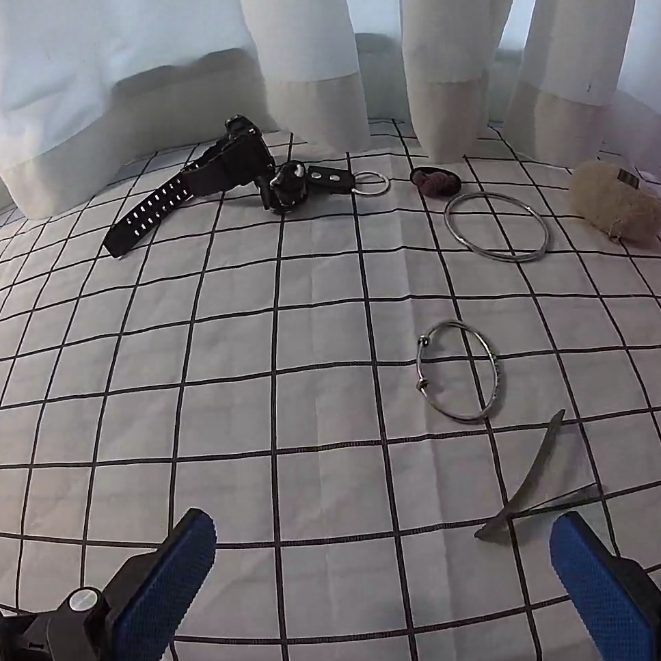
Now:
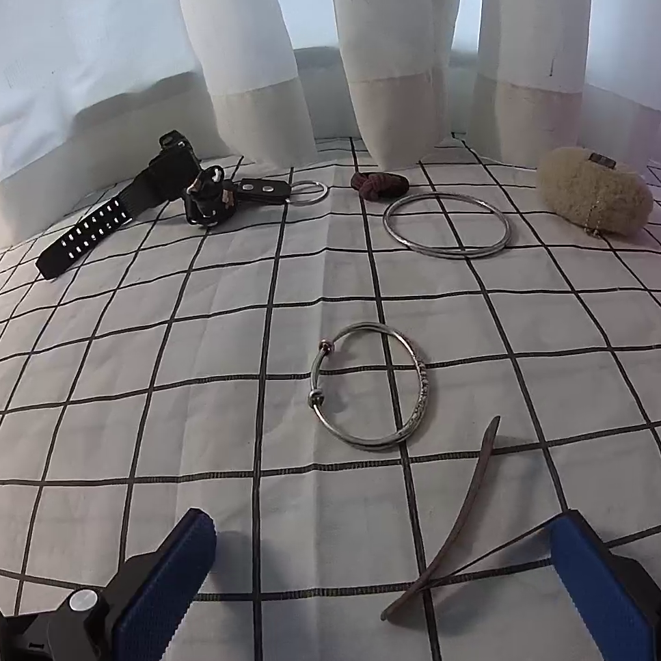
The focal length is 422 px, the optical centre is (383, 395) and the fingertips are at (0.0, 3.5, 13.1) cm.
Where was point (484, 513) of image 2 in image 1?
[545, 468]
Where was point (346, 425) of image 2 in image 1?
[446, 404]
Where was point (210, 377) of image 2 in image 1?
[330, 363]
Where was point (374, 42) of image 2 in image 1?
[437, 50]
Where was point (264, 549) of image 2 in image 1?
[397, 497]
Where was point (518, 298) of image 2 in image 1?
[558, 301]
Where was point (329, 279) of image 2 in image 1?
[412, 278]
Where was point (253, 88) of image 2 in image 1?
[318, 79]
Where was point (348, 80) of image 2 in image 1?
[408, 79]
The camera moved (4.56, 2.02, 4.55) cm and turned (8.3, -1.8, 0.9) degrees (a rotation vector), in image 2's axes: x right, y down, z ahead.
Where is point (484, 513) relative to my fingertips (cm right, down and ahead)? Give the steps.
In image 1: (545, 468)
Lens distortion: too large to triangulate
Estimated depth ≈ 11.7 cm
Right of the camera ≈ 3.0 cm
Down from the camera ≈ 3.4 cm
Offset = (right, down, depth) - fingertips = (3.0, 3.4, 11.7) - (0.0, 3.5, 13.1) = (3.0, -0.1, -1.4) cm
Would closing now pinch that exact spot? maybe
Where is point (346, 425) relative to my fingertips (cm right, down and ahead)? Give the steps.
In image 1: (446, 404)
Lens distortion: small
Without the rotation = (446, 404) rotated by (-8.3, 1.8, -0.9) degrees = (461, 465)
Disparity in x = 461 - 346 = 115 px
Pixels from centre = 461 - 383 = 78 px
Depth = (focal length · move right - pixels from centre · move ahead) / disparity = (422 · 4.56 - 78 · 4.55) / 115 = (1924.32 - 354.9) / 115 = 1569.42 / 115 = 13.6 cm
Right of the camera = (x - centre x) · depth / focal length = (346 - 383) · 13.6 / 422 = -1.2 cm
Down from the camera = (y - centre y) · depth / focal length = (425 - 395) · 13.6 / 422 = 1.0 cm
Offset = (right, down, depth) - fingertips = (-1.2, 1.0, 13.6) - (0.0, 3.5, 13.1) = (-1.2, -2.5, 0.5) cm
Would closing now pinch that exact spot? no
